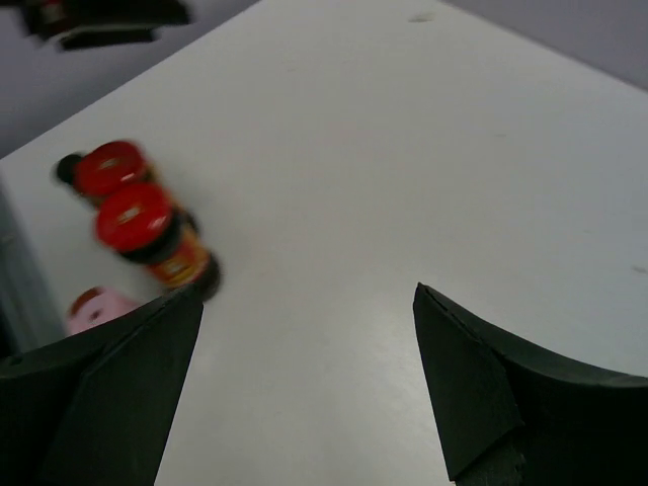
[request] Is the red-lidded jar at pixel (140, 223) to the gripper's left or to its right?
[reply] left
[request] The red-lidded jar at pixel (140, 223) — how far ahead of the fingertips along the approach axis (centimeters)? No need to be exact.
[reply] 14
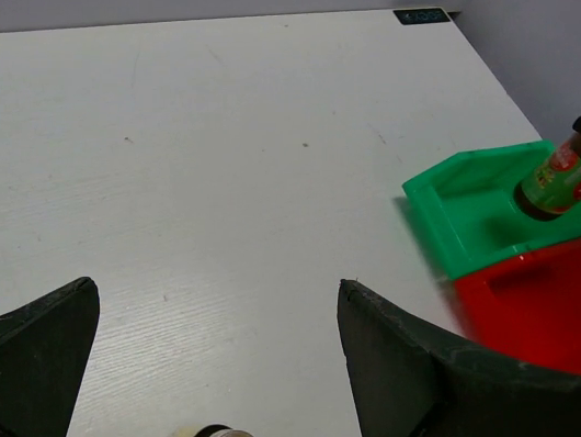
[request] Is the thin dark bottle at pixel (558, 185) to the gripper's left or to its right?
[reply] right
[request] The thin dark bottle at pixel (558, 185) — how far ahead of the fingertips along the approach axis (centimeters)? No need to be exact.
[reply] 23
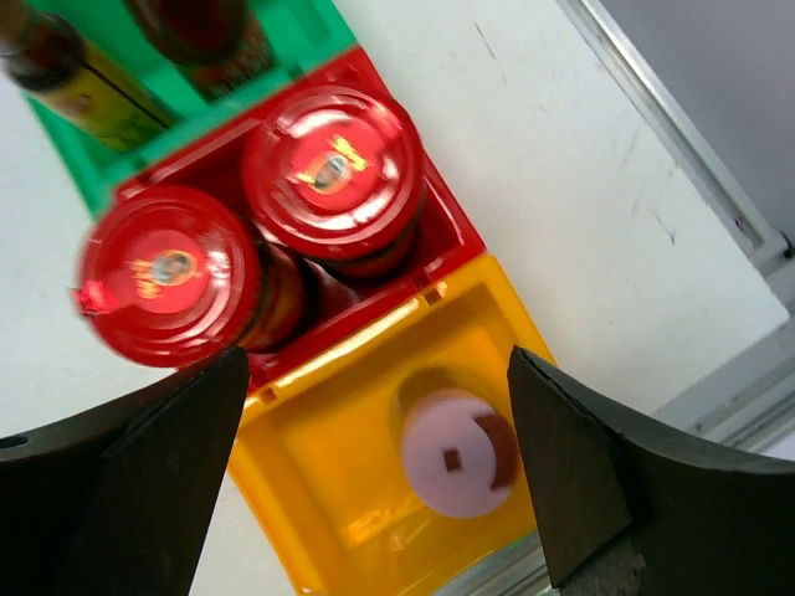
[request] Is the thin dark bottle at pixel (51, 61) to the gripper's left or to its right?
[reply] left
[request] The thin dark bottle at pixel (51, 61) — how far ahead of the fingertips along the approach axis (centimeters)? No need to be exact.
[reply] 13
